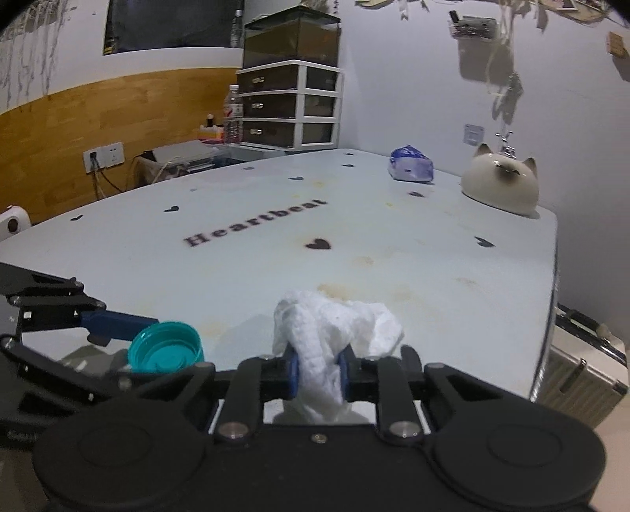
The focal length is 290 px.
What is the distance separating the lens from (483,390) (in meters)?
0.07

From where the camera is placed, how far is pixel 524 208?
0.47m

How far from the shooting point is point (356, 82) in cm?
81.7

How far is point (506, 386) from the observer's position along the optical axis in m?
0.16

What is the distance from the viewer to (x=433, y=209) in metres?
0.45

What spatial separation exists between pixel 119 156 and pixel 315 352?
120.2cm

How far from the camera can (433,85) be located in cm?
65.7

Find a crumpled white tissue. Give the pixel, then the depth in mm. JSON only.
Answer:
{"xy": [335, 335], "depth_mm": 123}

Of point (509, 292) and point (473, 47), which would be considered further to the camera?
point (473, 47)

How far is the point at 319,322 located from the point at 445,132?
788 millimetres

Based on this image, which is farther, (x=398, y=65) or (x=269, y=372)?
(x=398, y=65)

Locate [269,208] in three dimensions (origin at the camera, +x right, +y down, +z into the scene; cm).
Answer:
(-7.5, -9.6, 41.6)

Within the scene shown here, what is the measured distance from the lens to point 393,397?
71 mm

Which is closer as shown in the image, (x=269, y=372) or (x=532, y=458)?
(x=532, y=458)

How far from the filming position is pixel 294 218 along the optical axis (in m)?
0.39

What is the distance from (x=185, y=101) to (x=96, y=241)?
3.225 feet

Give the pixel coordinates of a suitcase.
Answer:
[583, 374]

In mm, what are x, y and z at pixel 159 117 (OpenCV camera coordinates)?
(-655, -633, 930)

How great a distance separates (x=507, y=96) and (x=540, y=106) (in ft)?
0.30
